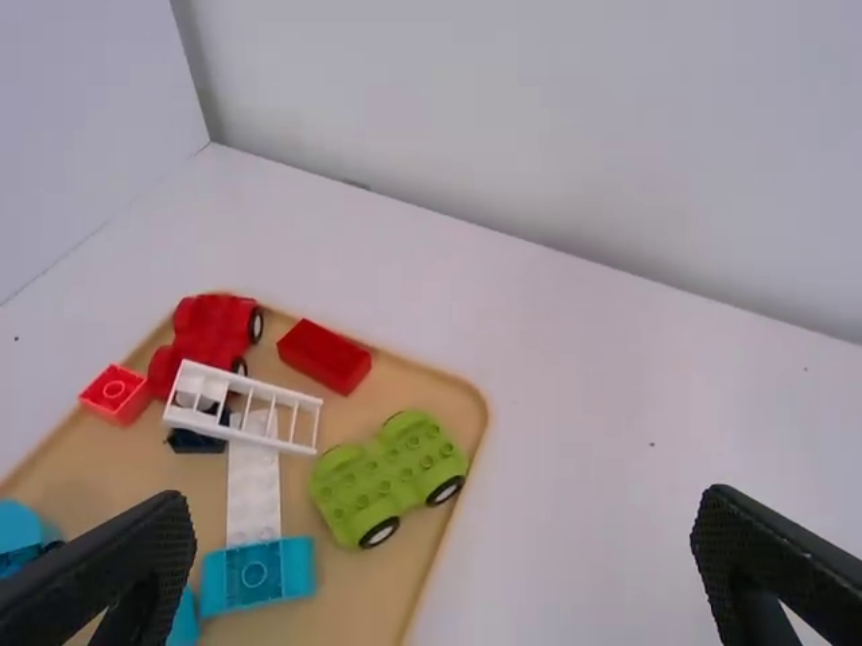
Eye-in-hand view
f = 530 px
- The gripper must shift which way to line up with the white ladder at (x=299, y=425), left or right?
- For the white ladder at (x=299, y=425), it's left.
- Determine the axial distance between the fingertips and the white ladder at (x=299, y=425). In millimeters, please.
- Still 230 millimeters.
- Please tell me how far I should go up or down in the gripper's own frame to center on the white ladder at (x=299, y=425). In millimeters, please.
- It's 151 millimeters down.
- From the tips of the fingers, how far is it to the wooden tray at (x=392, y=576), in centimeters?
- approx 25.0 centimeters
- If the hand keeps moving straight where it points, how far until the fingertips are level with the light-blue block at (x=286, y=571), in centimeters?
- 13.2 centimeters forward.
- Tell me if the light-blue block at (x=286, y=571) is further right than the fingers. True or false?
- False
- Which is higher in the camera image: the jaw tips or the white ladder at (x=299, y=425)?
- In the camera image, the white ladder at (x=299, y=425) appears higher than the jaw tips.
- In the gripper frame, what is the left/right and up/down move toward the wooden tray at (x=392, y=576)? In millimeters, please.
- It's 31 millimeters left and 200 millimeters down.
